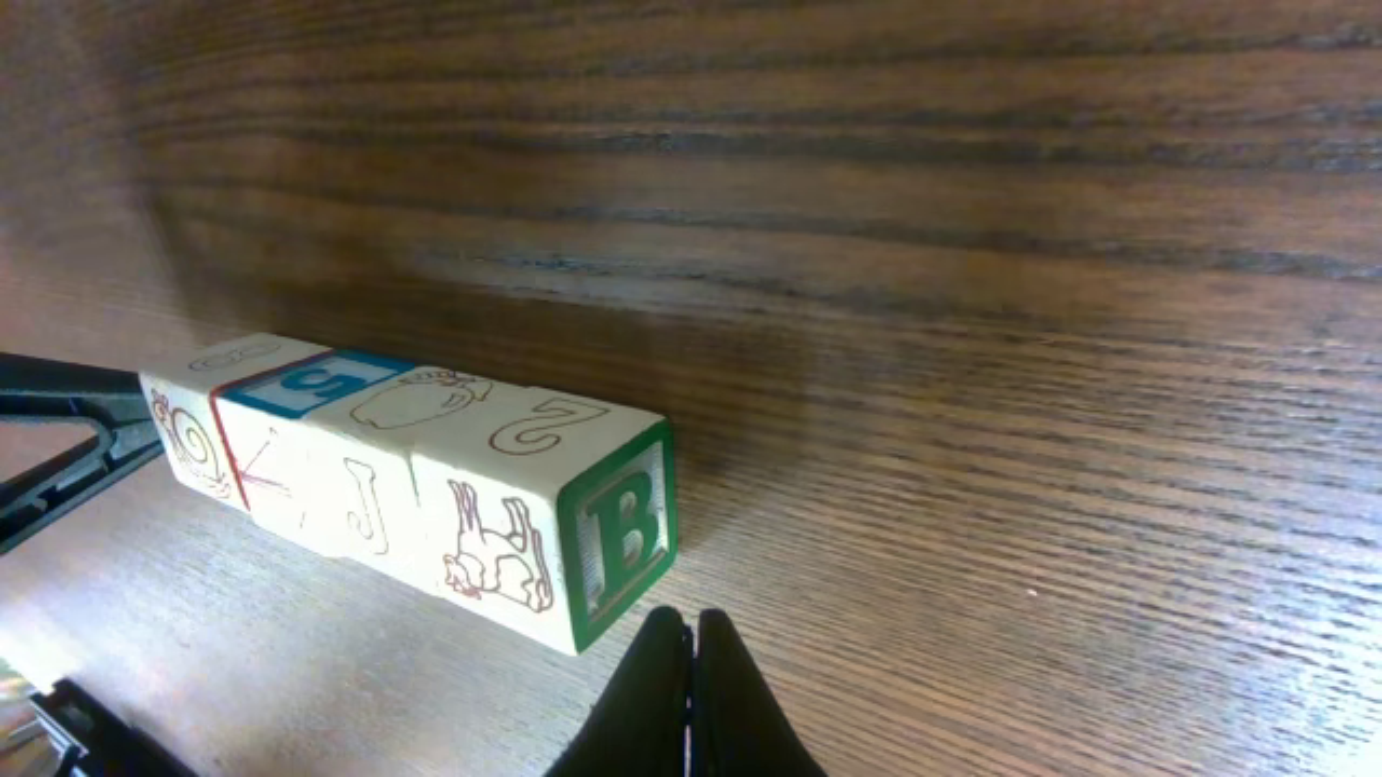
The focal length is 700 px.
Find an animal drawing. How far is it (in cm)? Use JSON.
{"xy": [435, 391], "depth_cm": 13.2}
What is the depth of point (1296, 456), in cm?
7.5
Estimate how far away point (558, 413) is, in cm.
12.1
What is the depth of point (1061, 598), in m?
0.094
